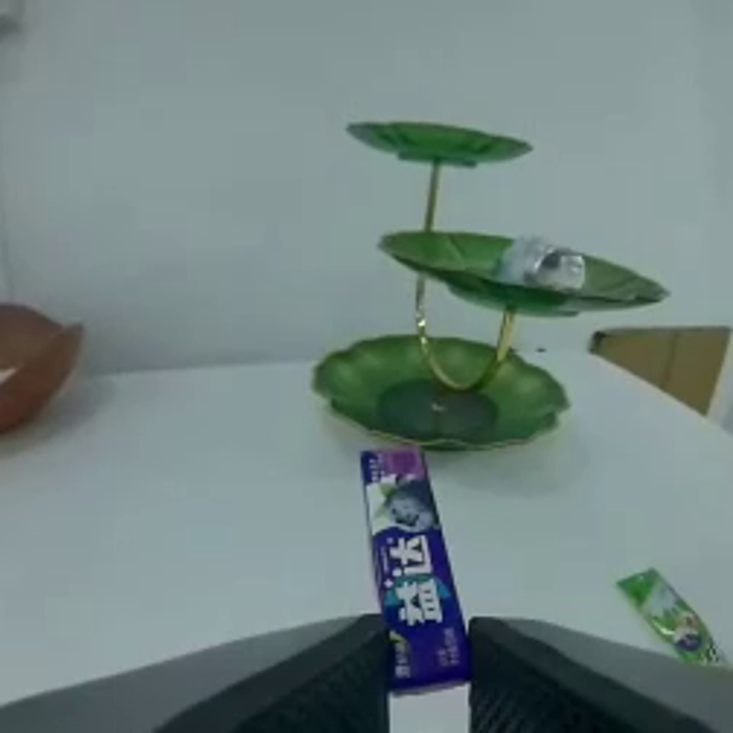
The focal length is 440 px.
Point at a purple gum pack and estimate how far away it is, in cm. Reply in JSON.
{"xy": [414, 589], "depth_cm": 11.7}
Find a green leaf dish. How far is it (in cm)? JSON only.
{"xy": [376, 382], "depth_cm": 47.2}
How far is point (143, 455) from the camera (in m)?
0.358
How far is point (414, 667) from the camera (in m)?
0.106
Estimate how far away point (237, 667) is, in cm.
7.7
